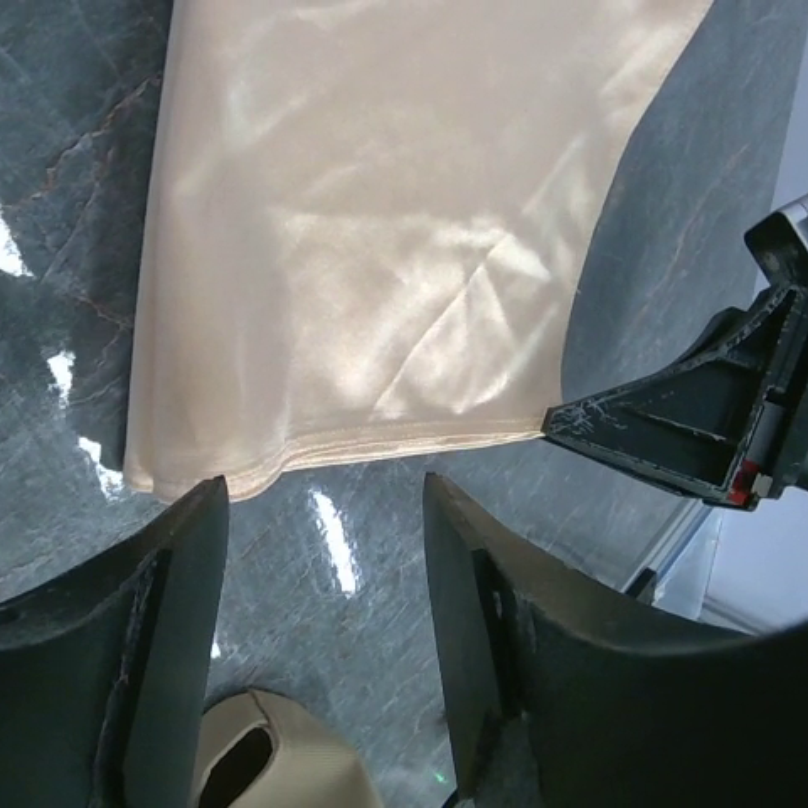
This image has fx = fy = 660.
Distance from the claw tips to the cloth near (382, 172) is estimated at 5 in.
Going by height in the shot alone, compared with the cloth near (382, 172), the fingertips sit lower.
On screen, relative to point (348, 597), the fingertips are higher.
